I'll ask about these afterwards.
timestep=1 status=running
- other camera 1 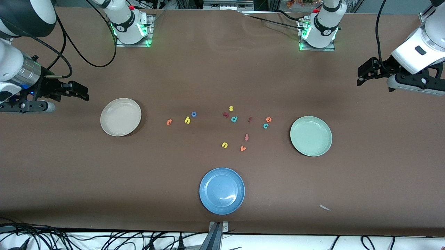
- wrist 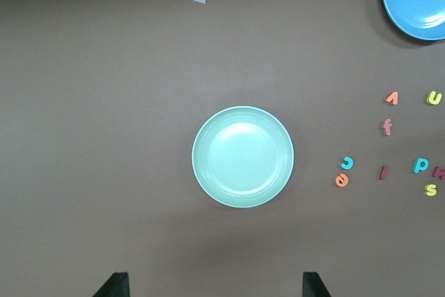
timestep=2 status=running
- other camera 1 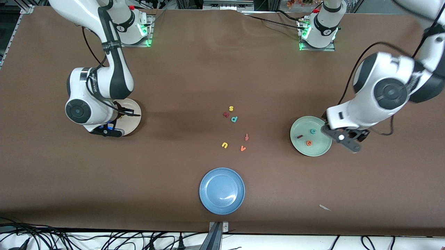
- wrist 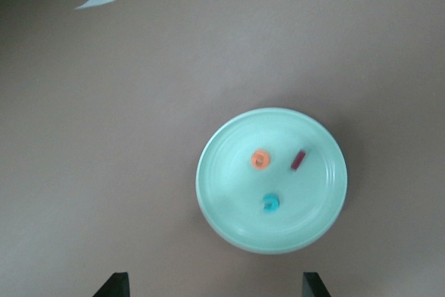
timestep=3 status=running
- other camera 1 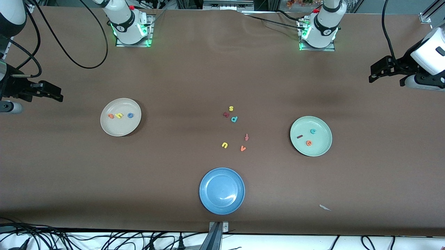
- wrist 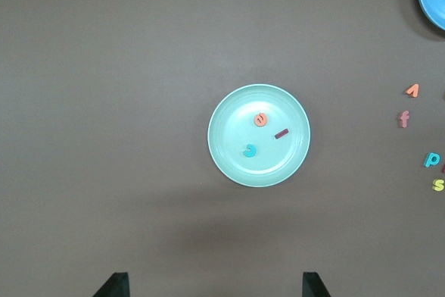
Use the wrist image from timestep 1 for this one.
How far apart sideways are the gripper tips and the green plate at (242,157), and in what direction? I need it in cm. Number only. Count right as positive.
+2.4

